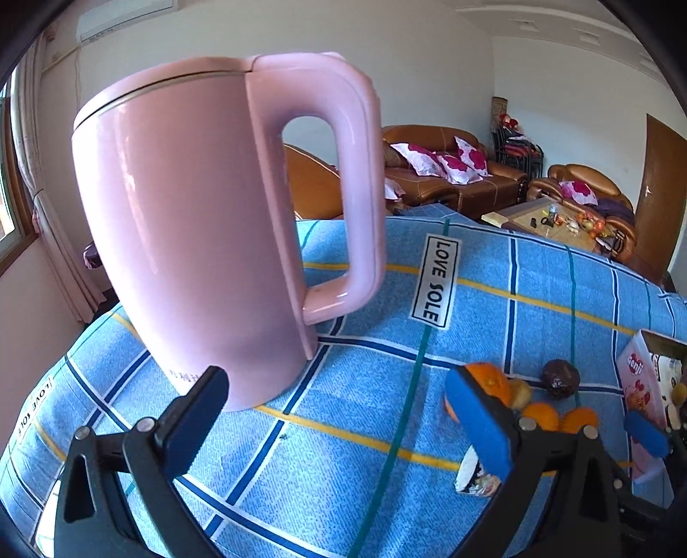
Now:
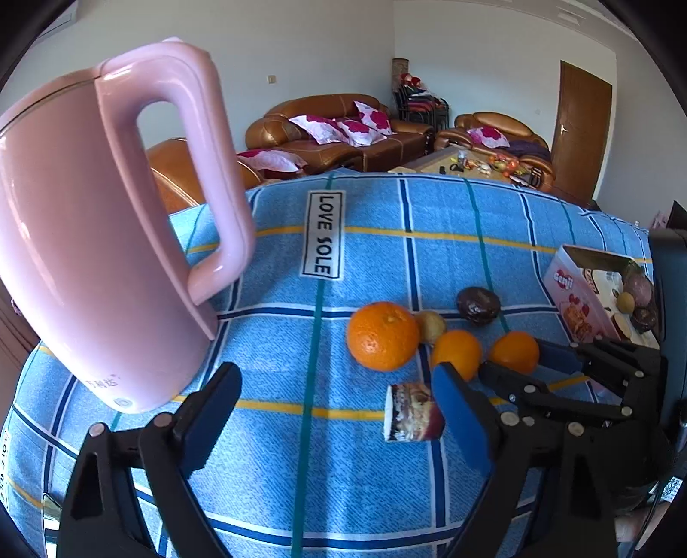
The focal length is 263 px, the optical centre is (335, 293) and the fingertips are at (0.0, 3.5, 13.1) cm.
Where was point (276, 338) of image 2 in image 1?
[376, 374]
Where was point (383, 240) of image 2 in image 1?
[490, 298]
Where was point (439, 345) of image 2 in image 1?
[524, 413]
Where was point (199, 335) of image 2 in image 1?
[298, 353]
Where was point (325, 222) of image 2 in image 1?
[439, 269]
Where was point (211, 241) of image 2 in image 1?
[321, 260]
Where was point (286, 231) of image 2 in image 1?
[401, 269]
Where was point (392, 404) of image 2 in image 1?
[476, 460]
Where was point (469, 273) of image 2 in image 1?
[557, 344]
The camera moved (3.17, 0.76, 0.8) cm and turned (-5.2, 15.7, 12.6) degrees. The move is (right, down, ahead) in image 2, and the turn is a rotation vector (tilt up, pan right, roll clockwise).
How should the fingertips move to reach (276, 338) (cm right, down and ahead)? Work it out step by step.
In image 1: (376, 374)
Lens distortion: too large to triangulate
Depth ≈ 18.7 cm
Right of the camera = (x − centre x) × depth ÷ focal length = (276 − 335) × 18.7 ÷ 263 = -4.2 cm
Down from the camera = (y − centre y) × depth ÷ focal length = (338 − 293) × 18.7 ÷ 263 = 3.2 cm
From the fingertips = (right, down, depth) − fingertips = (-4.2, 3.2, 18.7) − (0.0, 3.5, 13.1) = (-4.2, -0.3, 5.6) cm
If I closed now, would that point be between the fingertips? no
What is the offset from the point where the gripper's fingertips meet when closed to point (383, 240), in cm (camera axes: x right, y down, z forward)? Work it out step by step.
In image 1: (490, 298)
Lens distortion: too large to triangulate
Depth ≈ 22.8 cm
Right of the camera = (x − centre x) × depth ÷ focal length = (383 − 335) × 22.8 ÷ 263 = 4.2 cm
Down from the camera = (y − centre y) × depth ÷ focal length = (240 − 293) × 22.8 ÷ 263 = -4.6 cm
From the fingertips = (right, down, depth) − fingertips = (4.2, -4.6, 22.8) − (0.0, 3.5, 13.1) = (4.2, -8.1, 9.7) cm
If I closed now, would that point be between the fingertips? no
